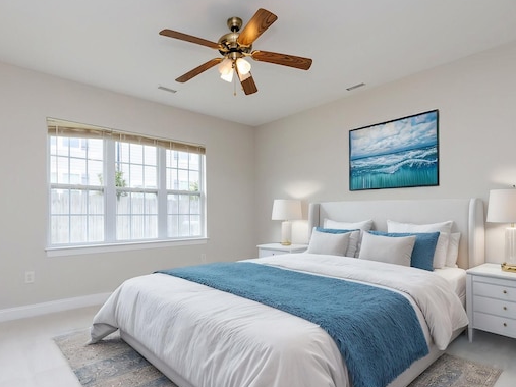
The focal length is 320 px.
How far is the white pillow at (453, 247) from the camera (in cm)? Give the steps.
Endpoints: (455, 232), (450, 267)
Actual size ≈ 34.0 cm
Apparent size = sqrt((455 - 450)^2 + (267 - 232)^2) = 35 px
Depth = focal length * actual size / apparent size = 320 * 34.0 / 35 = 310.9 cm
